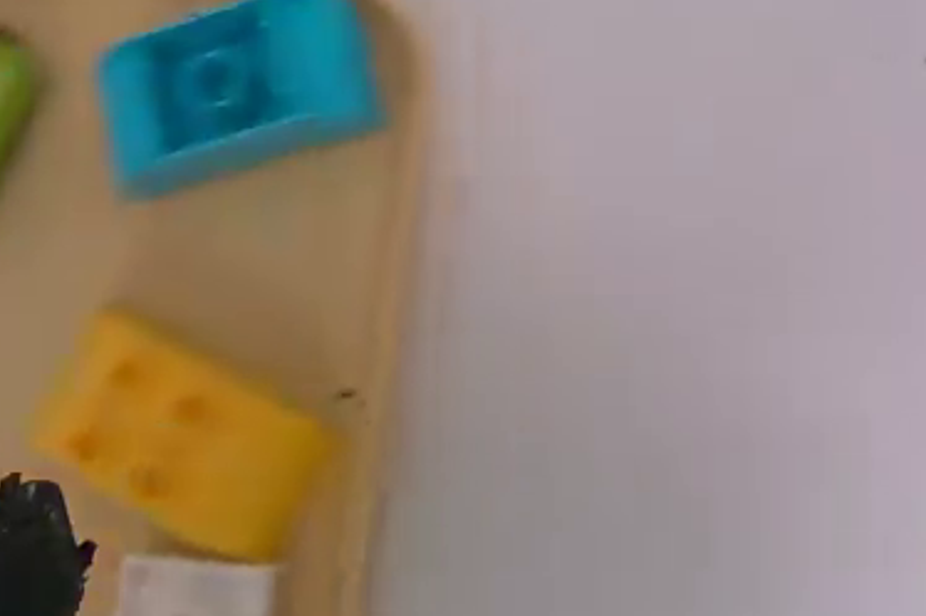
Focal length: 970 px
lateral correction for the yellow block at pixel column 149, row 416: Left
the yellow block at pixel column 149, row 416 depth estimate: 8.1 in
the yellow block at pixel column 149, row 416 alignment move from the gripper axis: 3.3 in left; 2.4 in down
